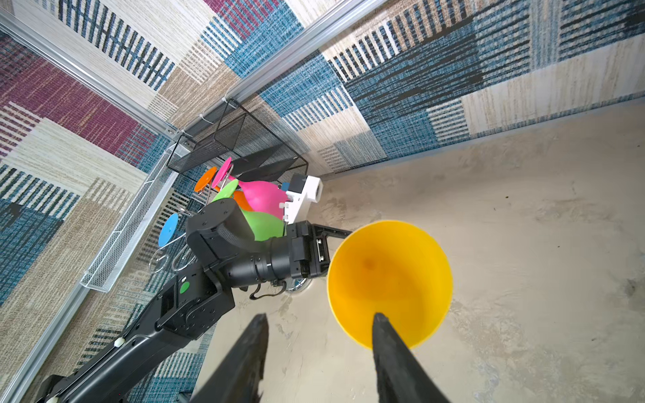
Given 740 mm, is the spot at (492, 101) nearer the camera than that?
yep
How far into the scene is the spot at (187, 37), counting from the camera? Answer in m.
The depth of the spot at (187, 37) is 0.499 m.
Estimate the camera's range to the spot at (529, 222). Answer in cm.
The depth of the spot at (529, 222) is 39.9 cm.
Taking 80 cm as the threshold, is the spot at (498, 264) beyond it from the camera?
nope
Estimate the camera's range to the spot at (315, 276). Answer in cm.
Measured from the camera, the spot at (315, 276) is 29.8 cm away.
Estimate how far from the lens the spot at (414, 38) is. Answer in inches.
From the lens, the spot at (414, 38) is about 16.3 in away.
